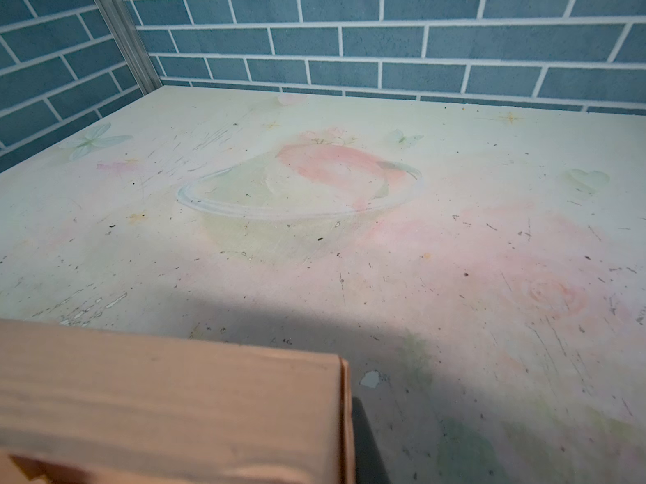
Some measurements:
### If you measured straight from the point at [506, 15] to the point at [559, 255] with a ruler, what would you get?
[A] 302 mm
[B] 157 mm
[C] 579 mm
A

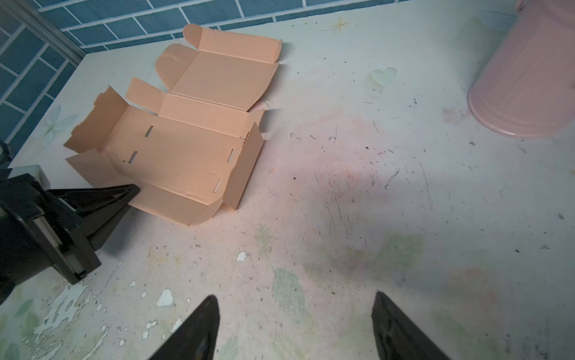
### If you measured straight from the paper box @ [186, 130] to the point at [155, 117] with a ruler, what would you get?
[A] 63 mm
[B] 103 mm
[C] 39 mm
A

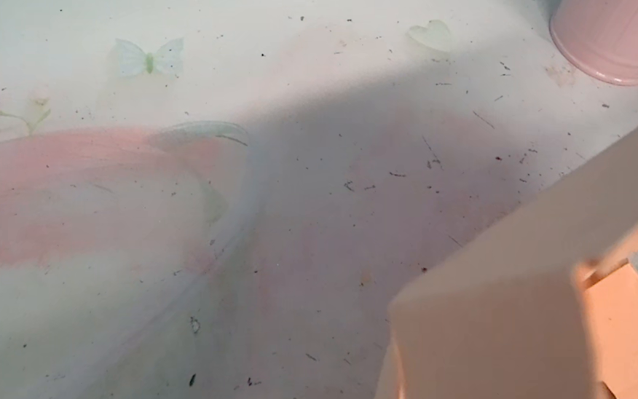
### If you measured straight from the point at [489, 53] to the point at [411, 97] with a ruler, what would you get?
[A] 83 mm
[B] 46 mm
A

